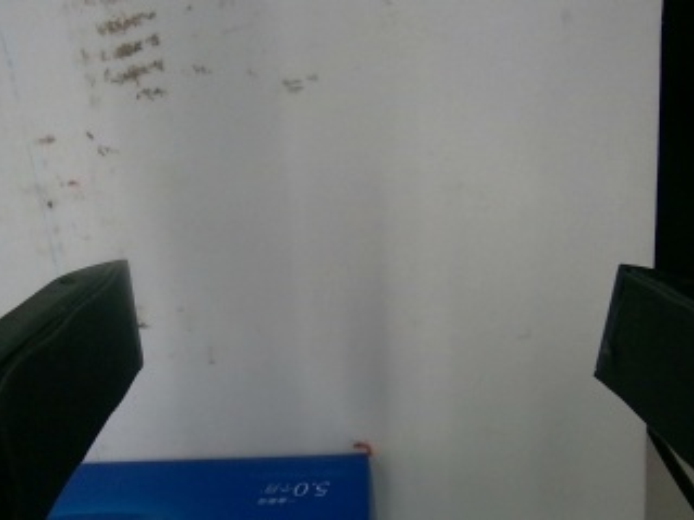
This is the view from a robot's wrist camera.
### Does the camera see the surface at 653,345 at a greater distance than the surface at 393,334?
No.

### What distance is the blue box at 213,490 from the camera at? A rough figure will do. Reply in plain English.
The scene depth at the blue box at 213,490 is 9 inches.

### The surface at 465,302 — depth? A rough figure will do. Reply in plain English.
From the lens, the surface at 465,302 is about 9 inches away.

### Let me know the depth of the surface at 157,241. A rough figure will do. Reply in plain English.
From where the picture was taken, the surface at 157,241 is about 9 inches away.

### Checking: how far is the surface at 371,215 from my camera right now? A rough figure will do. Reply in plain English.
The surface at 371,215 has a depth from the camera of 9 inches.

